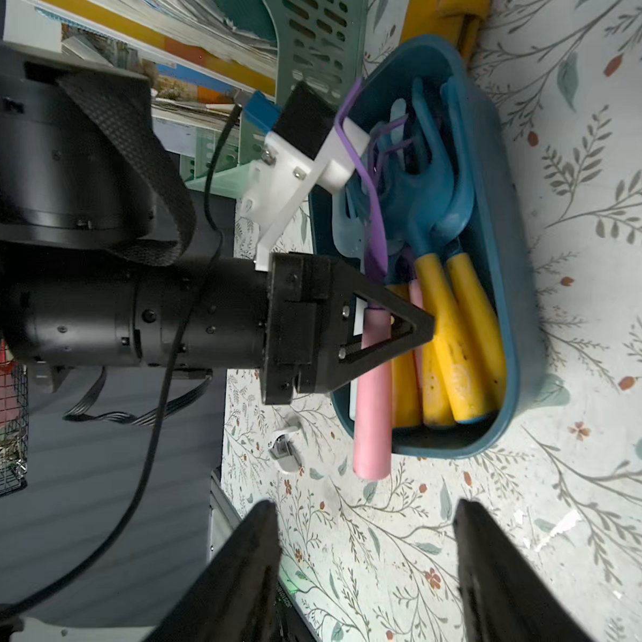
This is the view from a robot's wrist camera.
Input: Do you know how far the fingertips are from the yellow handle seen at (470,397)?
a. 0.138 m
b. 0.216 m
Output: a
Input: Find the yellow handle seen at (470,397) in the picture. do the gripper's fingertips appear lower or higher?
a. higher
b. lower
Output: b
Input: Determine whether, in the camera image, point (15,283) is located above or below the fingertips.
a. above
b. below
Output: a
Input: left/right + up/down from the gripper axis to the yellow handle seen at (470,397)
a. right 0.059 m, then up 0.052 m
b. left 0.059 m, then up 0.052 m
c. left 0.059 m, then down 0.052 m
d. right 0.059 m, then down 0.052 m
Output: d
